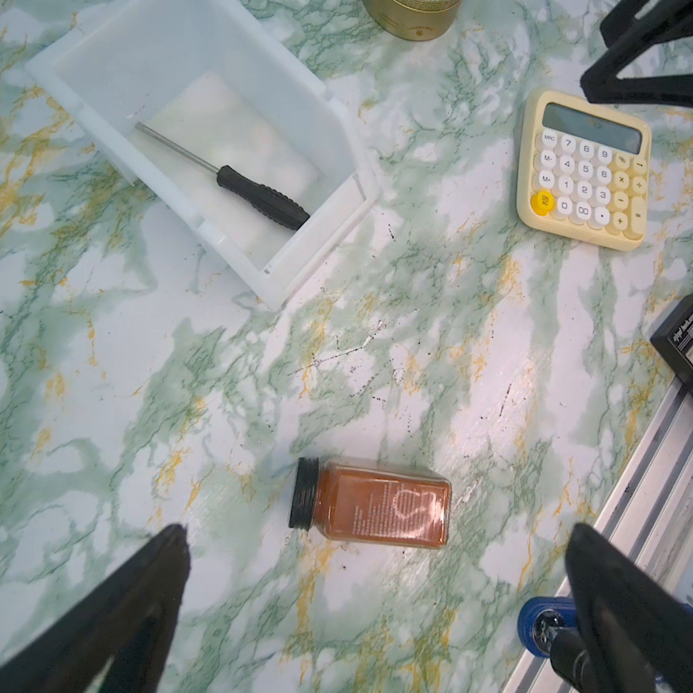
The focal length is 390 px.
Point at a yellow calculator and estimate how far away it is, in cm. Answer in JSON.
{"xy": [584, 145], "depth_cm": 34.9}
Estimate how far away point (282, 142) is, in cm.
31.9
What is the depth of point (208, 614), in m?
0.263
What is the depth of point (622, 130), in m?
0.365
